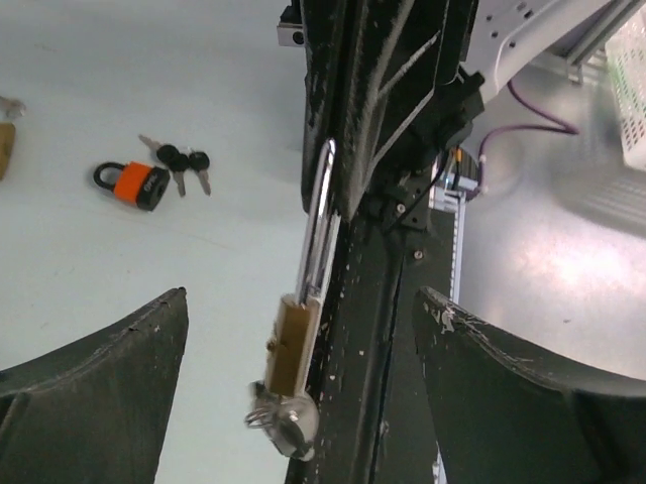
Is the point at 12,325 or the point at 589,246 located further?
the point at 589,246

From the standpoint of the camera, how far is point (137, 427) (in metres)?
0.102

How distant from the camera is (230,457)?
0.367 m

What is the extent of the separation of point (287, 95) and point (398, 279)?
10.65 inches

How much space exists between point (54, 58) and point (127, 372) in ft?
1.775

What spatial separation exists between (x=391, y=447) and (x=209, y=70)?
0.473 m

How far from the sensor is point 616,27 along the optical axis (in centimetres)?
63.7

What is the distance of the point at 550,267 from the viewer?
524 millimetres

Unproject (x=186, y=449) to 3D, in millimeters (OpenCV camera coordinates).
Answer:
(-116, 176, 362)

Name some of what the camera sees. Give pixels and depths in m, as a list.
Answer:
- key [285,429]: 0.124 m
- long padlock [292,344]: 0.125 m
- orange padlock [137,184]: 0.428 m

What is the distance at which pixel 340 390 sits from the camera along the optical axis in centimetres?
40.9

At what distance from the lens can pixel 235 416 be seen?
38.2 centimetres

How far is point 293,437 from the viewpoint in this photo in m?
0.125

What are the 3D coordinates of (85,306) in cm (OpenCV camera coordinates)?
(-22.0, 5.9, 38.9)

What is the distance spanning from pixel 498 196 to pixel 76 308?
49.1 cm

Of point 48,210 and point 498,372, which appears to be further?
point 48,210

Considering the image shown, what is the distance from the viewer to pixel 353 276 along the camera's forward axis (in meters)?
0.460

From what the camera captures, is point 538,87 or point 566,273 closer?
point 566,273
